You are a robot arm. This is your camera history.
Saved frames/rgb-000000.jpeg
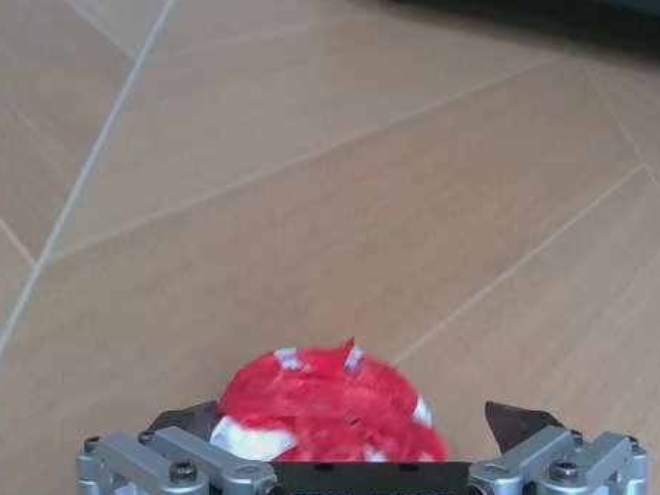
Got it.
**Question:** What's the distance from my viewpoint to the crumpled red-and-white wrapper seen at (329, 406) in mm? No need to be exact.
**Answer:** roughly 199 mm

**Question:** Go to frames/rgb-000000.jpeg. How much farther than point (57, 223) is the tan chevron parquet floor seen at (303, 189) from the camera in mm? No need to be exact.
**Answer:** roughly 52 mm

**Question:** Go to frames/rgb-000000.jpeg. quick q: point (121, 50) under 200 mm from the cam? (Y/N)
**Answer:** N

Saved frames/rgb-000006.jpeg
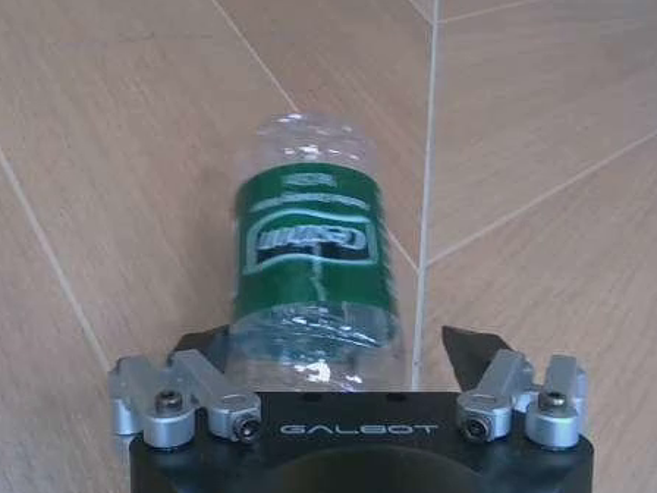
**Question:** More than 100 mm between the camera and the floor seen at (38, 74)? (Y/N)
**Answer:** Y

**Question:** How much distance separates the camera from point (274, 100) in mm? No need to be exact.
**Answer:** roughly 296 mm

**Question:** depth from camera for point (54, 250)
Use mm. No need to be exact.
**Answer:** roughly 219 mm

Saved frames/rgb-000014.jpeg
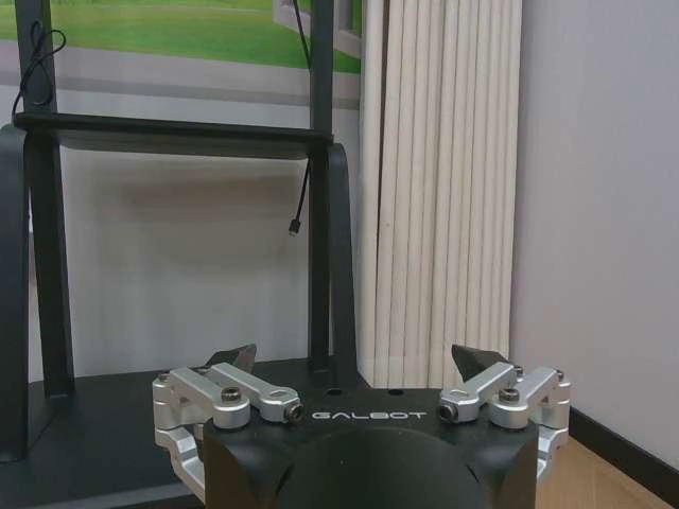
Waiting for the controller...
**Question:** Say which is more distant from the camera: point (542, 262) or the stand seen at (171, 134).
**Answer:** point (542, 262)

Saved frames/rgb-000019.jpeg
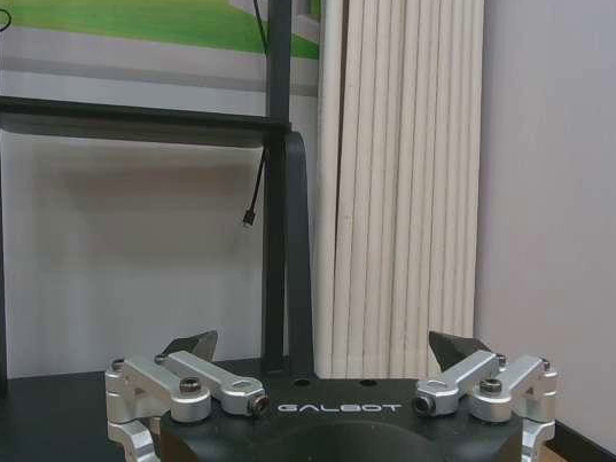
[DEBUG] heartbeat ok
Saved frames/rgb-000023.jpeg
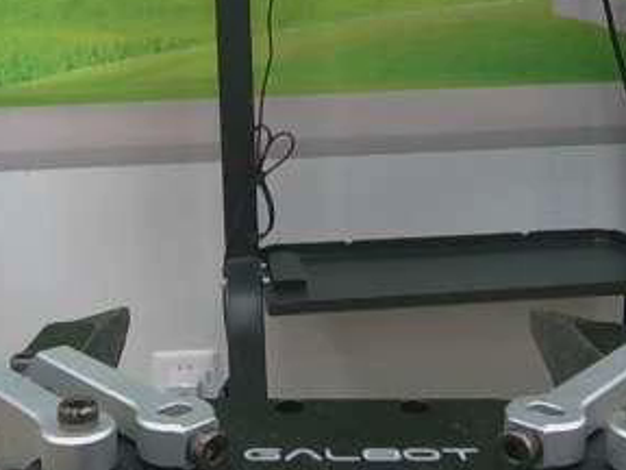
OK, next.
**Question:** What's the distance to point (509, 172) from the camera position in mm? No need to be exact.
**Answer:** roughly 1165 mm

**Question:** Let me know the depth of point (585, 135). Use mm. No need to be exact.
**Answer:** roughly 1160 mm

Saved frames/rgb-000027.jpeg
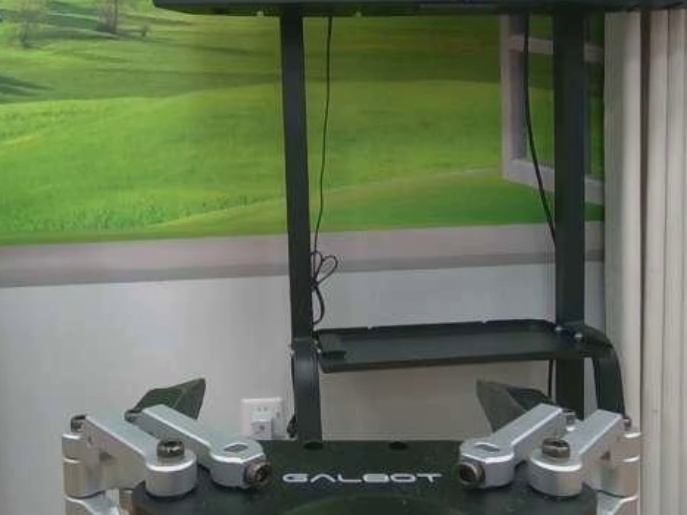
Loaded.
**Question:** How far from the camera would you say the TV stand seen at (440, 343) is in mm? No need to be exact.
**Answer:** roughly 1024 mm

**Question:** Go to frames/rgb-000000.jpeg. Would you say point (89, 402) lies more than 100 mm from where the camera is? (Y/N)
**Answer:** Y

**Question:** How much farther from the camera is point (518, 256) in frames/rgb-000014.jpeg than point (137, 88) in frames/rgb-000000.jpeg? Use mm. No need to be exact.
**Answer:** 661 mm

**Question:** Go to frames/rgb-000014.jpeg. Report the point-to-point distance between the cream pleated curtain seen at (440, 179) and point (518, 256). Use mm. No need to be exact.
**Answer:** roughly 281 mm

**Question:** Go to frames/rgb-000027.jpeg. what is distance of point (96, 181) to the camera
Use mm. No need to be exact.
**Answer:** roughly 1135 mm

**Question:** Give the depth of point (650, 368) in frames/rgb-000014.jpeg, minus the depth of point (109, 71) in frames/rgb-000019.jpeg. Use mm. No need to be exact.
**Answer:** -207 mm

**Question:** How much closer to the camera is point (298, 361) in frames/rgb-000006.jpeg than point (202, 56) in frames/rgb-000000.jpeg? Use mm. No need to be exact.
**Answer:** 216 mm

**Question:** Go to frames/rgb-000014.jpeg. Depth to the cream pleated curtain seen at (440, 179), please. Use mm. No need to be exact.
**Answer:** roughly 929 mm

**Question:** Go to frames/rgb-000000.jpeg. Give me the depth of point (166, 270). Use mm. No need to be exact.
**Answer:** roughly 256 mm

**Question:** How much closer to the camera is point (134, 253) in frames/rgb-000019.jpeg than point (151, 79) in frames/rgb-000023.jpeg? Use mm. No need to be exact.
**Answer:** 147 mm

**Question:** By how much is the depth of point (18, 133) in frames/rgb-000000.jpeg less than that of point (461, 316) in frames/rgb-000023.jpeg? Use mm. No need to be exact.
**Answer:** 892 mm

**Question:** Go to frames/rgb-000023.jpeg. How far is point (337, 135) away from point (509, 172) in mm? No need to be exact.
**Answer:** roughly 240 mm

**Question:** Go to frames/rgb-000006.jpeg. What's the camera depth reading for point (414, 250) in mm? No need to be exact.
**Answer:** roughly 277 mm

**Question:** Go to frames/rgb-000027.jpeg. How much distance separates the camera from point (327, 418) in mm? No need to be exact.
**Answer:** roughly 1214 mm

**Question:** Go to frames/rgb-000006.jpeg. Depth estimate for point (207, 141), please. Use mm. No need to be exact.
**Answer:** roughly 268 mm

